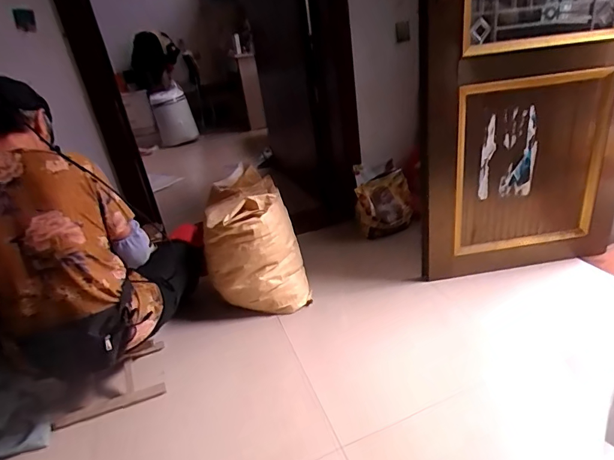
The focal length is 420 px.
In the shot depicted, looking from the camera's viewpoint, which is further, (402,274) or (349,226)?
(349,226)

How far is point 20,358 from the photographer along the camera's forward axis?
45.75 inches

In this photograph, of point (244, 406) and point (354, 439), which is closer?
point (354, 439)

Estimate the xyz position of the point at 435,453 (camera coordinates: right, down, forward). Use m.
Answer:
(0.310, 0.540, 0.997)

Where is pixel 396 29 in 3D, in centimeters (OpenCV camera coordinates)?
(38.9, -87.2, 180.3)

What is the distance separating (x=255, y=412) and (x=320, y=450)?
252mm

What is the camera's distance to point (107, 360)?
1.158m

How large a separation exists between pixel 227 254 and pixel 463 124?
3.024 feet

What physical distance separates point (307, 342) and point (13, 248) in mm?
872

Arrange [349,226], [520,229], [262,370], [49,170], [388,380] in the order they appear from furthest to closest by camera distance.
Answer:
1. [349,226]
2. [520,229]
3. [262,370]
4. [388,380]
5. [49,170]

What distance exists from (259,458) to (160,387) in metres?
0.415

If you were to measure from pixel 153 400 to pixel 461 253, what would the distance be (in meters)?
1.171

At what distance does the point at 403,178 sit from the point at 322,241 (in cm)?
49.1

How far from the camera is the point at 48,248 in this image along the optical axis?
1.044 m

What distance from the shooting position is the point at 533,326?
1391 millimetres

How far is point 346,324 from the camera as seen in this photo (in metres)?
1.506

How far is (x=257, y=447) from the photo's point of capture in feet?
3.707

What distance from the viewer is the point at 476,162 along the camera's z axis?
4.706ft

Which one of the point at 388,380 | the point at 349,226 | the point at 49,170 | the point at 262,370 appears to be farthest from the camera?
the point at 349,226

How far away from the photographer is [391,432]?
107.2 centimetres

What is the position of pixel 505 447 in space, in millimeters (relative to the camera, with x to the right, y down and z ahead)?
(476, 524, 978)

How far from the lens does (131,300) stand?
1218 millimetres

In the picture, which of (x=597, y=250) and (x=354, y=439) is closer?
(x=354, y=439)
